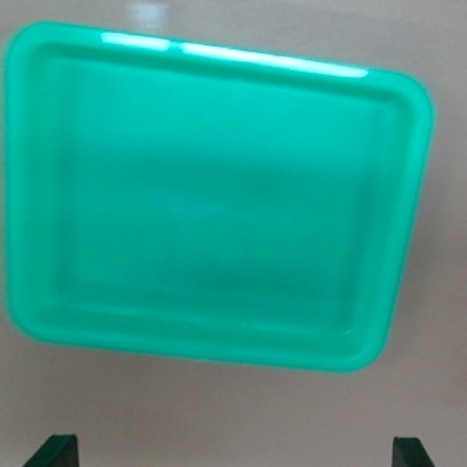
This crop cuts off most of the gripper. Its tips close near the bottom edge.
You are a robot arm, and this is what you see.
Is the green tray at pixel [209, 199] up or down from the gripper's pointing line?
Move up.

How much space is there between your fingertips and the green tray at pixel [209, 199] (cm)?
That's about 31.9 centimetres.

